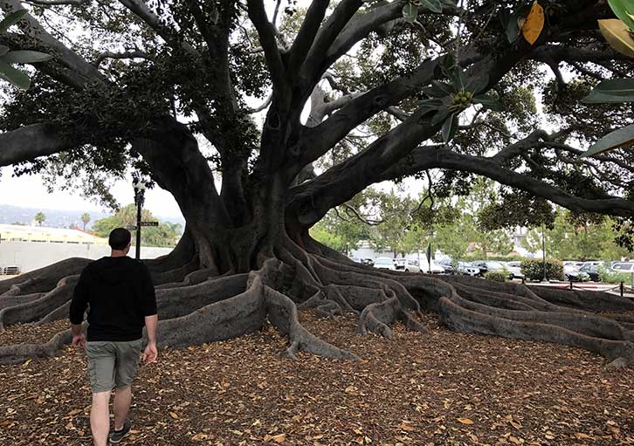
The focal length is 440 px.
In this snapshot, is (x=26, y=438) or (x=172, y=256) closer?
(x=26, y=438)

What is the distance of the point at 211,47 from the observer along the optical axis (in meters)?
7.61

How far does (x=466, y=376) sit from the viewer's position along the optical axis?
4398 mm

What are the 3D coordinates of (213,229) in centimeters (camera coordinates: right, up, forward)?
(-200, -13, 852)

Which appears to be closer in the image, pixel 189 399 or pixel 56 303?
pixel 189 399

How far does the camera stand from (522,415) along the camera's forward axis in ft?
11.4

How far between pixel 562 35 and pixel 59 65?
7.63 m

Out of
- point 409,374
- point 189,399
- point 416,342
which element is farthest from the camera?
point 416,342

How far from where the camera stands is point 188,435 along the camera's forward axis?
3143 millimetres

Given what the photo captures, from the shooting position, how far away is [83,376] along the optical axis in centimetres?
416

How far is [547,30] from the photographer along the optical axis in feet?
16.3

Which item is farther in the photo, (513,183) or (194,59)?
(513,183)

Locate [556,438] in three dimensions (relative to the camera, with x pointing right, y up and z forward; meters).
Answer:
(1.68, -1.52, 3.10)

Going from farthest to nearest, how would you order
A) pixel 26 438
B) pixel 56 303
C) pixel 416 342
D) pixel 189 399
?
pixel 56 303 > pixel 416 342 > pixel 189 399 > pixel 26 438

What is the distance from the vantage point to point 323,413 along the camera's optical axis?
3.47 metres

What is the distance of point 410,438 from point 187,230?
7224 mm

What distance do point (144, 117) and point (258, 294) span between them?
9.64 feet

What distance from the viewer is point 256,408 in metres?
3.59

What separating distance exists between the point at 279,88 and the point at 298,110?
80cm

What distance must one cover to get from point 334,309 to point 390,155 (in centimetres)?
266

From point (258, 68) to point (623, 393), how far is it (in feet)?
27.3

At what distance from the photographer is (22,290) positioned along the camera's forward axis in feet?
26.3

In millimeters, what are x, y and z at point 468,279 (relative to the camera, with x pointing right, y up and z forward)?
(3104, -1163, 9031)
